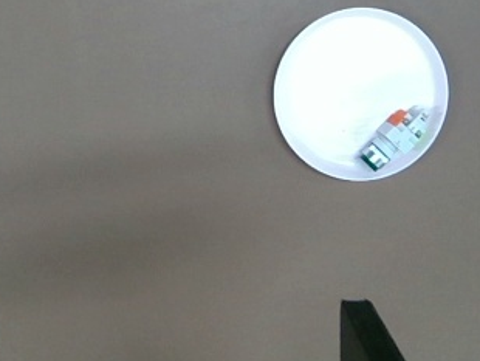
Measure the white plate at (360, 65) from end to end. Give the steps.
Real size ~ 18.4 cm
Edge pixels: (274, 94), (448, 94)
Apparent size = 448 - 274 = 174 px
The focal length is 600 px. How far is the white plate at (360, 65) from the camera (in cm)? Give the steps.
Distance from the camera = focal length * real size / apparent size = 600 * 18.4 / 174 = 63.4 cm
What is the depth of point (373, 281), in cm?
67.1
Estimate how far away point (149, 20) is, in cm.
65.6
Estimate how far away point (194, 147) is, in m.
0.67
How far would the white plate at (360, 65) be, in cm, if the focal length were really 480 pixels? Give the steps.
Distance from the camera = focal length * real size / apparent size = 480 * 18.4 / 174 = 50.8 cm
